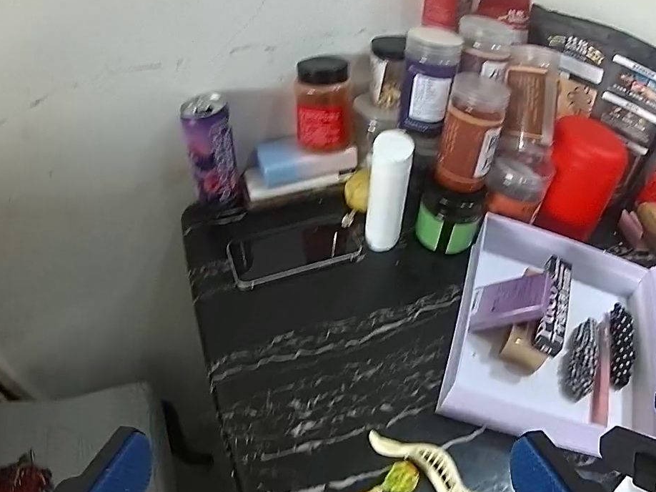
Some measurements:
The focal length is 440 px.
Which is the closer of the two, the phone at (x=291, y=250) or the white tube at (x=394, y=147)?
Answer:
That would be the white tube.
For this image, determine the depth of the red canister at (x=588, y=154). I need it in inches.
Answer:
It's roughly 16 in from the lens.
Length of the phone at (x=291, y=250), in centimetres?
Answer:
around 15 cm
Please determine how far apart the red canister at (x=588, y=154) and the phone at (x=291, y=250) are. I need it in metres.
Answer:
0.36 m
